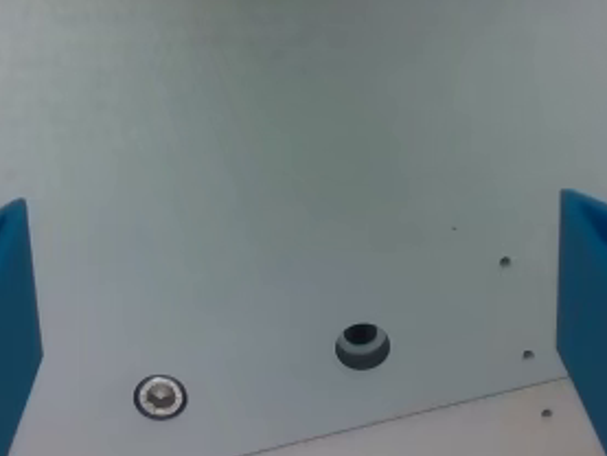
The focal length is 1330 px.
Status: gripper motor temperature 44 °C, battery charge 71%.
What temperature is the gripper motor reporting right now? The gripper motor is reporting 44 °C.
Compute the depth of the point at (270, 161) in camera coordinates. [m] 0.415 meters
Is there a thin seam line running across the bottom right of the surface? Yes, there is.
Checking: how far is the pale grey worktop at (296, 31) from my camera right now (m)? 0.395 meters
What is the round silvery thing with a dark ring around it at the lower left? It looks like a metal bolt or screw head set into the surface.
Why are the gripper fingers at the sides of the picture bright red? They aren't red; the fingers at the sides are blue.
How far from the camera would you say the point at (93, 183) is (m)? 0.417 meters
